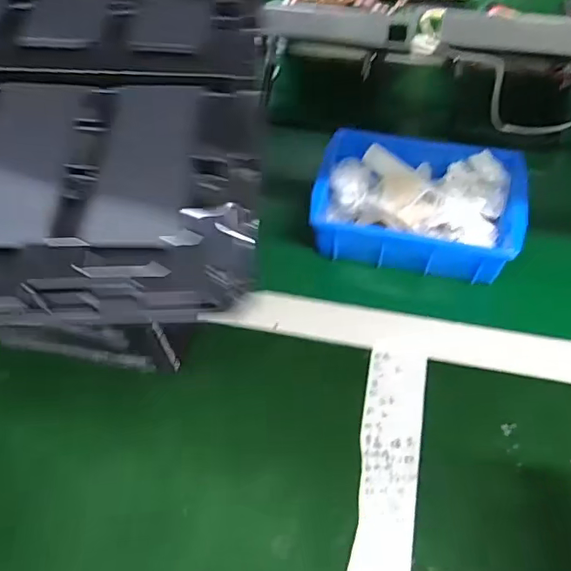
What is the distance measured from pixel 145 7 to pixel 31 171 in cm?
13.3

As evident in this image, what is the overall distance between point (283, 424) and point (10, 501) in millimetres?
243

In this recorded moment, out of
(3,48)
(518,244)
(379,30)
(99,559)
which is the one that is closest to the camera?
(3,48)

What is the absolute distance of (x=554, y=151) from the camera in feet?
2.521

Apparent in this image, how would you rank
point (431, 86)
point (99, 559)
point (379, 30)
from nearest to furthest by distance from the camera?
point (99, 559), point (379, 30), point (431, 86)

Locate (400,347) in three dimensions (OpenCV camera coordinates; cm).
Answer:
(11.1, 6.0, 49.9)

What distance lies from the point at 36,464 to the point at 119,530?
0.324 ft

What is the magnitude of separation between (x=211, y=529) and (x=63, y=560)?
121mm

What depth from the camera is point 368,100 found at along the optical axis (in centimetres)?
73.6

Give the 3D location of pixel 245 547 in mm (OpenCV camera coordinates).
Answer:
(-32, 210, 416)

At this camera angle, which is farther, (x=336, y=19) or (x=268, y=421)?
(x=336, y=19)

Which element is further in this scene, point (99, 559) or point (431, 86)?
point (431, 86)

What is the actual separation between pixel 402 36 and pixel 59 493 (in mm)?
590

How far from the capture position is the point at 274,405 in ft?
1.559

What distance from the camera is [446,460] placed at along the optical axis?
0.438 m

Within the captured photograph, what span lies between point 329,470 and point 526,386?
192 mm

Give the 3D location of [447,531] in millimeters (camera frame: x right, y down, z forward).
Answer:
(129, 195, 412)

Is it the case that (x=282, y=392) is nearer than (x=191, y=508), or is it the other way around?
(x=191, y=508)

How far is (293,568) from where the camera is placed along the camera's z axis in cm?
40.5

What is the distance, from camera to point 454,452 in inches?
17.34

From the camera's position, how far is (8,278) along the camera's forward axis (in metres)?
0.204

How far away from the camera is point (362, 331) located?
513mm

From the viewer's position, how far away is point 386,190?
1.791ft
